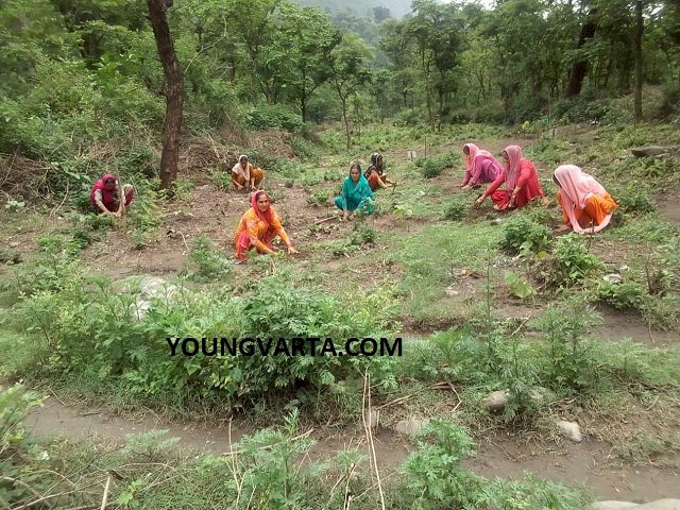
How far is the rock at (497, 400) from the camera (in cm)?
271.3
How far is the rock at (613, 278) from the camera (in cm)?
393.9
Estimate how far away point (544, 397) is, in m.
2.699
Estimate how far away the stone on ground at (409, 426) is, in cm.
268.9
